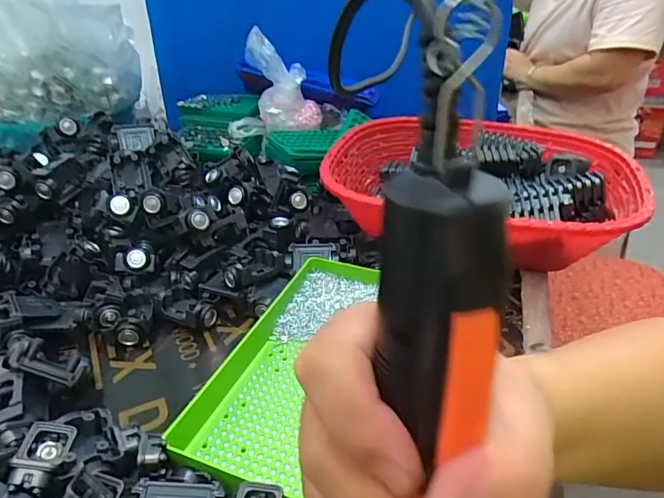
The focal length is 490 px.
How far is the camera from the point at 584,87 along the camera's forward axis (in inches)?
40.06

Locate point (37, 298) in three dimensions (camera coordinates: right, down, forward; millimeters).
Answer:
(-290, 48, 483)

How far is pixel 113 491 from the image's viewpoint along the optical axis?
11.36 inches

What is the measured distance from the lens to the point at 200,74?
885 mm

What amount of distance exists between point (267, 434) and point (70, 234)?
0.319m

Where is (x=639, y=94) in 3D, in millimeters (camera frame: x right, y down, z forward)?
(674, -339, 1077)

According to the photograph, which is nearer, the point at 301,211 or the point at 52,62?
the point at 301,211

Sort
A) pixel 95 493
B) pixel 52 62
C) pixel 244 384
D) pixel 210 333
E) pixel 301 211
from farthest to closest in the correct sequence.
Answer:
pixel 52 62, pixel 301 211, pixel 210 333, pixel 244 384, pixel 95 493

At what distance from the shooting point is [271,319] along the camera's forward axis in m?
0.465

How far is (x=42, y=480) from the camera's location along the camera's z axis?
0.913 ft

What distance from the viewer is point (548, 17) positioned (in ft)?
3.530

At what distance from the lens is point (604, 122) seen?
3.578 feet

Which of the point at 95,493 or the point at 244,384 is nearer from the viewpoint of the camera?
the point at 95,493

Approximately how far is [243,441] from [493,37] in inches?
26.54

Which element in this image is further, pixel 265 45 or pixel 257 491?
pixel 265 45

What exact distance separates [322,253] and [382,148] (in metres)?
0.229

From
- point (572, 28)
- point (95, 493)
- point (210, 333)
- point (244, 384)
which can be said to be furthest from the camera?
point (572, 28)

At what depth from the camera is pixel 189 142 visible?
752 millimetres

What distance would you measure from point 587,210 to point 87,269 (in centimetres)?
53.2

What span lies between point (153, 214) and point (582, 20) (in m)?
0.928

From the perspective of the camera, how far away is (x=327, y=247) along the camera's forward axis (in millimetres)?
546

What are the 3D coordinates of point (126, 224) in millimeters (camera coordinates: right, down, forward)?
(-219, -26, 523)
